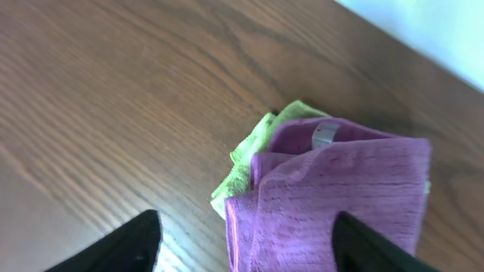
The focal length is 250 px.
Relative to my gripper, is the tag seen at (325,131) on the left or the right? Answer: Right
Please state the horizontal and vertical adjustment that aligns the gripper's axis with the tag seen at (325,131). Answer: 0.075 m to the right; 0.022 m down
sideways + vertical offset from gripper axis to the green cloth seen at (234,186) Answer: 0.007 m to the left; 0.061 m down
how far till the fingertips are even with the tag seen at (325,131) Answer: 0.132 m
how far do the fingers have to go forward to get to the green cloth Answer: 0.103 m
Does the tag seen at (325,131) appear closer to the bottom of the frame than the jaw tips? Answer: No
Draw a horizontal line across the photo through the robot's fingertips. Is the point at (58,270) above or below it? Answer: Below
